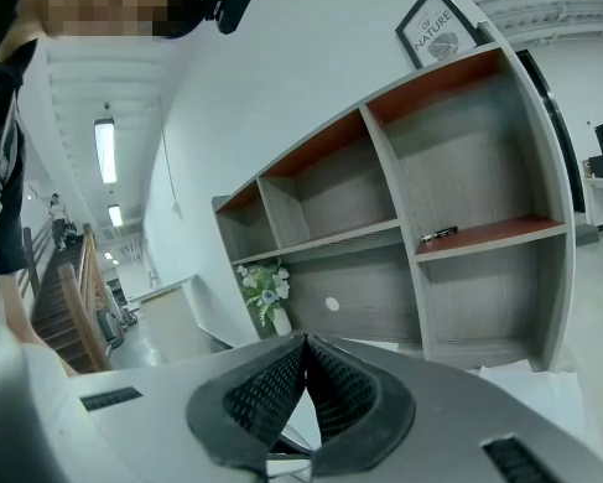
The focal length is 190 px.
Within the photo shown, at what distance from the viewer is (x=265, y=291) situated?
21.73 inches

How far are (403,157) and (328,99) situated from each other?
0.836ft

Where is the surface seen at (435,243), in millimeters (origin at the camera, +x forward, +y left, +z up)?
(299, -247, -3)

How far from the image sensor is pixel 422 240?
13.37 inches

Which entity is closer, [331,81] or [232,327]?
[331,81]

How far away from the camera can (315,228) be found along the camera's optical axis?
1.825ft

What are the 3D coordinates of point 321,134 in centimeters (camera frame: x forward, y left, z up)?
(34.2, -3.8, 21.4)

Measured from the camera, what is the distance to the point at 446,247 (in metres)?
0.25

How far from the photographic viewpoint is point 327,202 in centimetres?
50.8

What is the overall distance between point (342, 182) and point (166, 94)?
2033 millimetres

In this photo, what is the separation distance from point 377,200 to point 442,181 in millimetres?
151

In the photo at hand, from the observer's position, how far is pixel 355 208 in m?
0.46

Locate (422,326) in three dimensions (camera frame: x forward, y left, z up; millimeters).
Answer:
(288, -224, -157)

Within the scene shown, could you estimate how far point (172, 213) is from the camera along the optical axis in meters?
1.59

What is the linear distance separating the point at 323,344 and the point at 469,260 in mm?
406

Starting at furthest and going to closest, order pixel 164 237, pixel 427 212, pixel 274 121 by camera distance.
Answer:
pixel 164 237, pixel 274 121, pixel 427 212

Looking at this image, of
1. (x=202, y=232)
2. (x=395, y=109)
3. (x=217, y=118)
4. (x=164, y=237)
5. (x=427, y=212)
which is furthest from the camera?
(x=164, y=237)

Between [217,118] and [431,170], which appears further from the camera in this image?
[217,118]

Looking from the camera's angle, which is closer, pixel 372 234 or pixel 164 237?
pixel 372 234

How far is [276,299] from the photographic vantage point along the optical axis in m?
0.56

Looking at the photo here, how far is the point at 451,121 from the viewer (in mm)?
270

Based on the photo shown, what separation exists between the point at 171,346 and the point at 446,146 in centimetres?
156.6

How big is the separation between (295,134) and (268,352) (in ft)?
1.89
